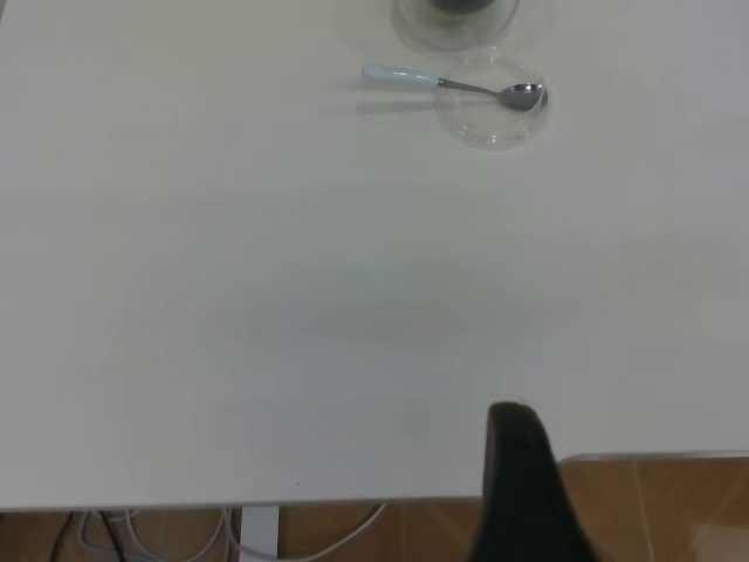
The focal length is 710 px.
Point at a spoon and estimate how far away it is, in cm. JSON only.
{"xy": [521, 96], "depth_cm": 57.9}
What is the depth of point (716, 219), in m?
0.537
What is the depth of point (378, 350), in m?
0.497
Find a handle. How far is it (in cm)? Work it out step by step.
Position in the image: (380, 73)
Edges: (362, 69), (438, 83)
Size in pixels = sqrt((438 - 362)^2 + (83 - 69)^2) = 77 px
Physical size: about 6.4 cm
Depth = focal length * physical size / size in pixels = 710 * 6.4 / 77 = 59.0 cm
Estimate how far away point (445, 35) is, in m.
0.609
